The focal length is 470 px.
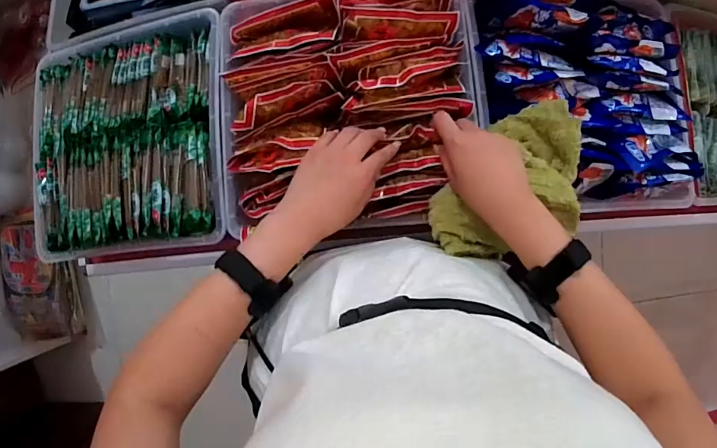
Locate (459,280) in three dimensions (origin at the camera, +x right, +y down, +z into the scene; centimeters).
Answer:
(8.5, 4.8, 38.8)

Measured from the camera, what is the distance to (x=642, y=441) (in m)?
0.182

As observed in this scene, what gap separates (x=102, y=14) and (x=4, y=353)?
102.2 centimetres

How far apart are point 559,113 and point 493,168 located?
0.116 m

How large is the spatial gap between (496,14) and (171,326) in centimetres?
49.4

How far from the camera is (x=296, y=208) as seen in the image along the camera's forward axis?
1.386 ft

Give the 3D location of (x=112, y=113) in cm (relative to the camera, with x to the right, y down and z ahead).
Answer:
(-31.8, -14.7, 53.6)

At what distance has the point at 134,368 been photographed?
12.97 inches

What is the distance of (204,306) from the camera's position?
0.360m

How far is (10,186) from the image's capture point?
1114 millimetres

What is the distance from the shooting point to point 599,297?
356mm

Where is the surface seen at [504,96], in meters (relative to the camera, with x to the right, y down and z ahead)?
(0.168, -0.151, 0.517)

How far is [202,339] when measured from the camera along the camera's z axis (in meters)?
0.347

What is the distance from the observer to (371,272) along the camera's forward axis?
400 mm

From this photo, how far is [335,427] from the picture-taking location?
21.0 centimetres
